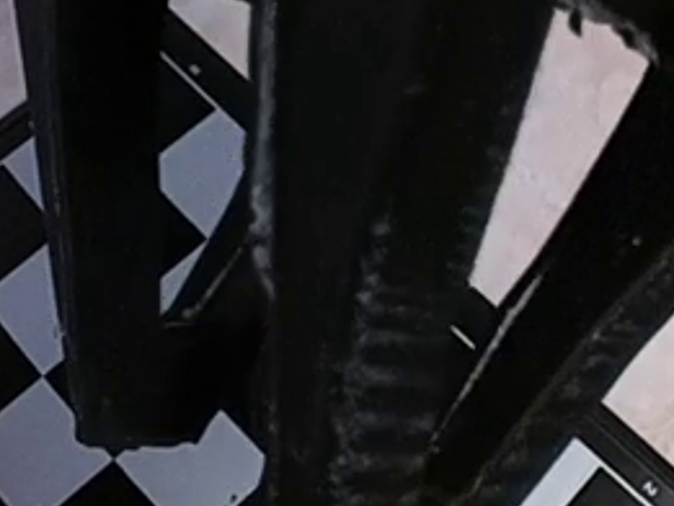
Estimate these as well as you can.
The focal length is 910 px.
Which is further into the scene, the point at (9, 321) or the point at (623, 184)?
a: the point at (9, 321)
b: the point at (623, 184)
Answer:
a
Is it the point at (73, 47) or the point at (378, 212) that's farther from the camera?
a: the point at (378, 212)
b: the point at (73, 47)
Answer:
b
Give me the range from the camera to the point at (582, 63).
a: 0.70 m
b: 0.15 m
c: 0.32 m
Answer:
c
Give me the depth of the point at (63, 486).
a: 0.13 m
b: 0.24 m
Answer:
b
